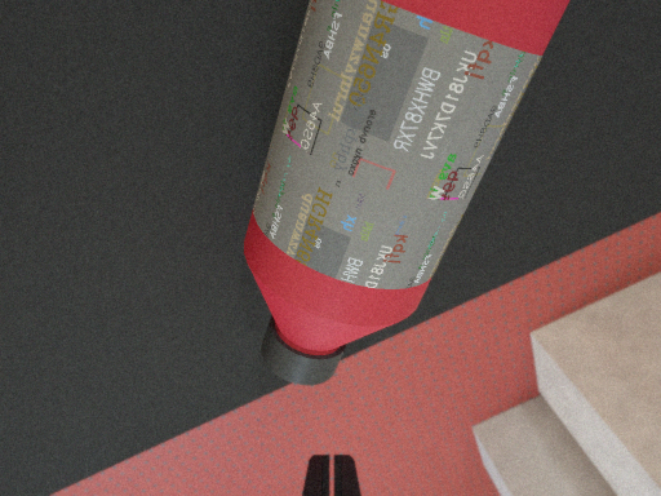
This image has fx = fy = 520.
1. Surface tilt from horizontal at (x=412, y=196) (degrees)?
4
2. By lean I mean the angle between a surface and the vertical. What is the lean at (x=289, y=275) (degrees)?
43
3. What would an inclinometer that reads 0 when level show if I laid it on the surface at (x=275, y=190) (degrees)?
74
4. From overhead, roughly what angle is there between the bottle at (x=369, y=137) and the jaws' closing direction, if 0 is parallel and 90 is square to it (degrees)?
71
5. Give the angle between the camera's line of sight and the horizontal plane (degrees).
52
